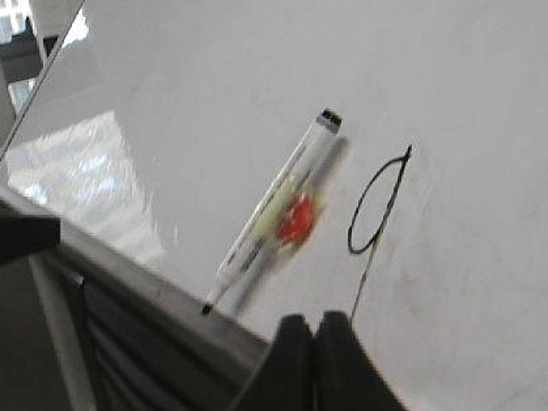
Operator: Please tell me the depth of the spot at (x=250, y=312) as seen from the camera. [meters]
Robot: about 0.393 meters
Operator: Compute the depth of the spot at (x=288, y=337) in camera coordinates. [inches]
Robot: about 4.0 inches
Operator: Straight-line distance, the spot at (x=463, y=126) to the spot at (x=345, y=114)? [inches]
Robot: about 3.6 inches
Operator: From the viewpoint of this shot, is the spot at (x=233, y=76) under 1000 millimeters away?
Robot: yes
